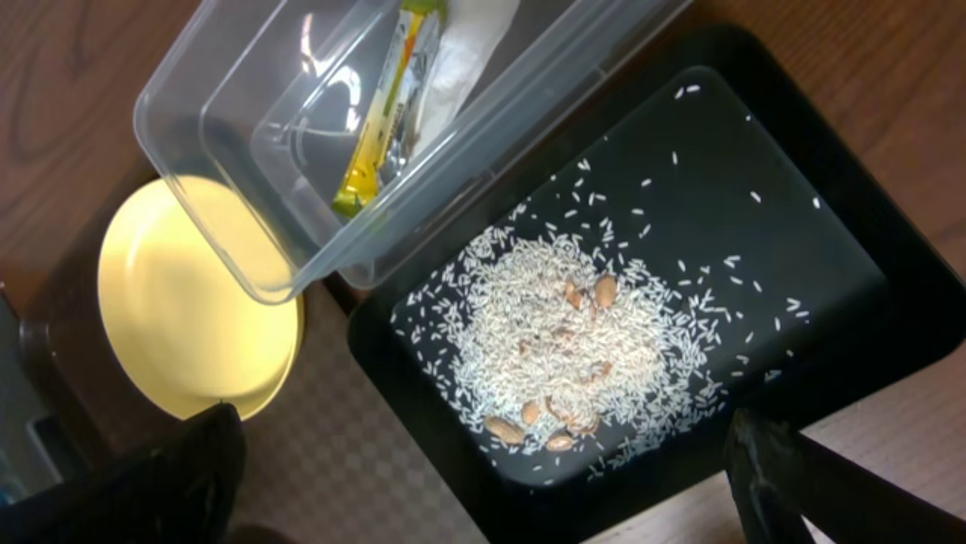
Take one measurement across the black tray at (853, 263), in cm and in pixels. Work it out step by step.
True size ≈ 28.9 cm
Edge pixels: (440, 470), (856, 162)
Size in pixels = sqrt((856 - 440)^2 + (470 - 162)^2) = 518 px
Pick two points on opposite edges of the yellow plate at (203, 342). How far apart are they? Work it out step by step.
True size ≈ 18.0 cm
Edge pixels: (102, 244), (275, 393)
Size in pixels = sqrt((275 - 102)^2 + (393 - 244)^2) = 228 px
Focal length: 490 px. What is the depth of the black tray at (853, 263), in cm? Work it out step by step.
Depth = focal length * true size / size in pixels = 490 * 28.9 / 518 = 27.3 cm
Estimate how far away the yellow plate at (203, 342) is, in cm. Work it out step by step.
Depth = focal length * true size / size in pixels = 490 * 18.0 / 228 = 38.7 cm
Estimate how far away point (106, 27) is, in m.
0.372
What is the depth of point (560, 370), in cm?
30.0
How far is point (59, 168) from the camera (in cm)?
40.7
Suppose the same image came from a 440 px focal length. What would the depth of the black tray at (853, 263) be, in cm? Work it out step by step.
Depth = focal length * true size / size in pixels = 440 * 28.9 / 518 = 24.5 cm
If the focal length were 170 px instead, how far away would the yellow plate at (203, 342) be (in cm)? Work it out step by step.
Depth = focal length * true size / size in pixels = 170 * 18.0 / 228 = 13.4 cm
